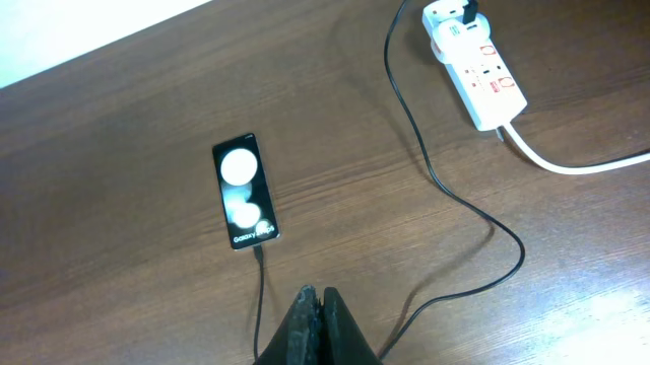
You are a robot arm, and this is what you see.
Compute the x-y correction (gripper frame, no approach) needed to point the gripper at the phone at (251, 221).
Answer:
Move 4.0 in left and 6.8 in down.
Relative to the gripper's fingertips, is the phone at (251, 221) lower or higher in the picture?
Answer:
The phone at (251, 221) is higher in the picture.
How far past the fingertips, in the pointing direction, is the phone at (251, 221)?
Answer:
That'd be 12.8 in.
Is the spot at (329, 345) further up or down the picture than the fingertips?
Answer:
In the picture, the spot at (329, 345) appears further down.
